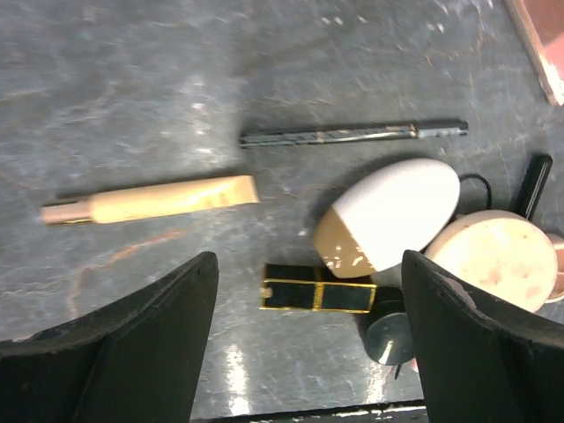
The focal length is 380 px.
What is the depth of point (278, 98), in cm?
22.8
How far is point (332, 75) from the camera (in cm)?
22.6
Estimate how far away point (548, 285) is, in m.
0.253
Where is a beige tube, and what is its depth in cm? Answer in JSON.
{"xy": [183, 197], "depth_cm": 22.6}
